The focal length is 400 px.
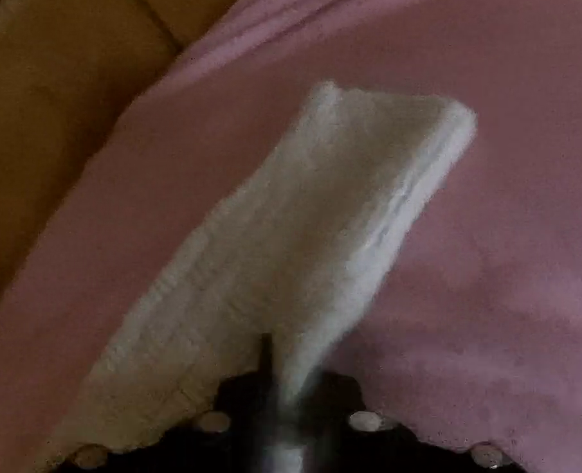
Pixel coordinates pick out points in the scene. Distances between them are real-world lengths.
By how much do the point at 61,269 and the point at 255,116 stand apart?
0.588 ft

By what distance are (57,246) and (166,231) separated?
135mm

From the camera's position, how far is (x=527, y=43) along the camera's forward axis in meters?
0.144

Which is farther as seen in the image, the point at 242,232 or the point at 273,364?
the point at 242,232

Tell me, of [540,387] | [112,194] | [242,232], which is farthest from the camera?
[112,194]

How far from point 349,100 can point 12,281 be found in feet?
1.147

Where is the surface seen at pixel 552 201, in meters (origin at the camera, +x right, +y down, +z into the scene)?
(0.087, -0.012, 0.111)

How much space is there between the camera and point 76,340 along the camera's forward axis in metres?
0.209

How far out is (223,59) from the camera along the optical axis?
0.301 m

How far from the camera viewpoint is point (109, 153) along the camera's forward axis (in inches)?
12.61

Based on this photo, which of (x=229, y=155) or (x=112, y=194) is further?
(x=112, y=194)

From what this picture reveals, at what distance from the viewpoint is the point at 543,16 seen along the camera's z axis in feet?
0.473

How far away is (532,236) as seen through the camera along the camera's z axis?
0.109 meters

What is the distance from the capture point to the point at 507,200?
120 mm

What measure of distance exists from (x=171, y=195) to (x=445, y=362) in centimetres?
18.4

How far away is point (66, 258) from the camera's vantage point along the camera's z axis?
0.263 m

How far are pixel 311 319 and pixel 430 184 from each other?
64 mm

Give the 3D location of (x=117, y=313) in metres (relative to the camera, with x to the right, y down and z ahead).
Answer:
(-0.096, 0.042, 0.202)

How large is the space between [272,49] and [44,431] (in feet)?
0.978

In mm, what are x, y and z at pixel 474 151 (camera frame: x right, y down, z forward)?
(69, -32, 136)

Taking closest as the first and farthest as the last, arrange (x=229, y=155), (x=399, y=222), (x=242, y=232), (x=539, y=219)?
1. (x=539, y=219)
2. (x=399, y=222)
3. (x=242, y=232)
4. (x=229, y=155)

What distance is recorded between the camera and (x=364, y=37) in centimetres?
20.9

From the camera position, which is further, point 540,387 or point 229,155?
point 229,155
